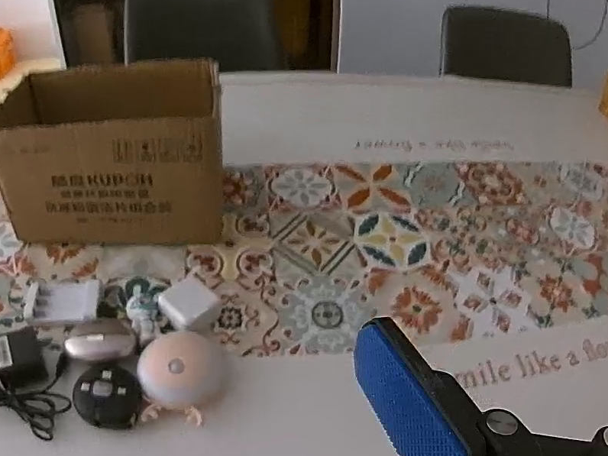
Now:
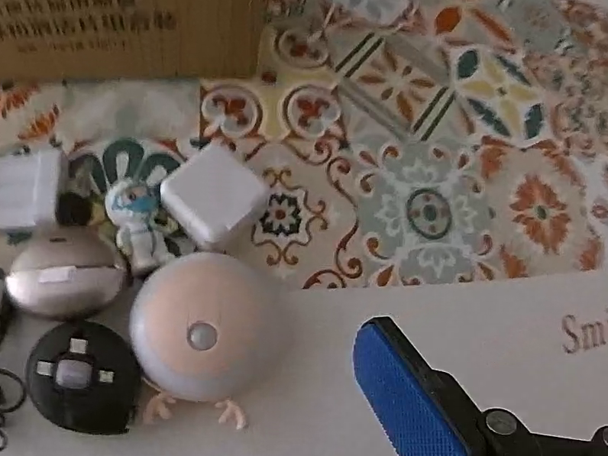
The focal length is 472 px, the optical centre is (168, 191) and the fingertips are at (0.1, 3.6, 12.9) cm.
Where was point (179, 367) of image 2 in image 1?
[163, 385]
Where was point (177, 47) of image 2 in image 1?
[172, 224]
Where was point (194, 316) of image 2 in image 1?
[173, 355]
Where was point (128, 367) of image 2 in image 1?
[134, 389]
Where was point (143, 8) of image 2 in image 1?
[153, 199]
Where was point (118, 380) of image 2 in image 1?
[128, 394]
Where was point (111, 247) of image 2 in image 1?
[128, 328]
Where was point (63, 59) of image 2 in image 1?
[104, 229]
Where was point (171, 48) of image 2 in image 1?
[168, 225]
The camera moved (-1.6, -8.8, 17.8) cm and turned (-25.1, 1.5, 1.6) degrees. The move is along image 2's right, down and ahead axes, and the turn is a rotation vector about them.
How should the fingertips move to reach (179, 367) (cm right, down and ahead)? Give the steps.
In image 1: (163, 385)
Lens distortion: small
Corrected for the turn = (163, 385) rotated by (25.1, -1.5, -1.6) degrees = (154, 169)
Shift in y = 169 - 367 = -198 px
Pixels from centre = 169 - 191 = -22 px
Depth = (focal length * move down - pixels from centre * move ahead) / shift = (472 * (-8.8) - (-22) * 17.8) / (-198) = (-4153.6 - (-391.6)) / (-198) = -3762 / (-198) = 19.0 cm
Right of the camera ≈ 0.5 cm
Down from the camera ≈ 7.5 cm
From the fingertips = (right, down, depth) - fingertips = (0.5, 7.5, 19.0) - (0.1, 3.6, 12.9) = (0.4, 3.9, 6.1) cm
Is that point where the fingertips would close? no
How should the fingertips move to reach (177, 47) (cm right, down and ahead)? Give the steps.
In image 1: (172, 224)
Lens distortion: too large to triangulate
Depth ≈ 27.8 cm
Right of the camera ≈ 0.6 cm
Down from the camera ≈ -8.7 cm
From the fingertips = (right, down, depth) - fingertips = (0.6, -8.7, 27.8) - (0.1, 3.6, 12.9) = (0.5, -12.3, 14.9) cm
Is that point where the fingertips would close? no
